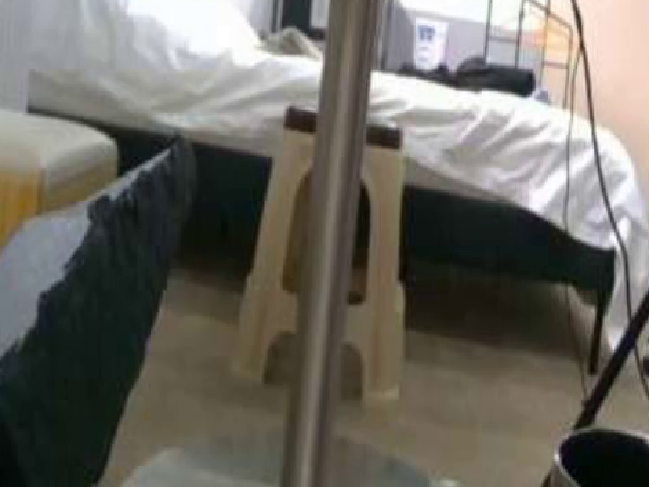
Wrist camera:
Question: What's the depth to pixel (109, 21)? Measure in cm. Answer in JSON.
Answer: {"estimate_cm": 213}

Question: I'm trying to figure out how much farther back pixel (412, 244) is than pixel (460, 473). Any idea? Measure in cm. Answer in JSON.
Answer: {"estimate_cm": 75}

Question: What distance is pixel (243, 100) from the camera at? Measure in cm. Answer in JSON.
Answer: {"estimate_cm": 206}

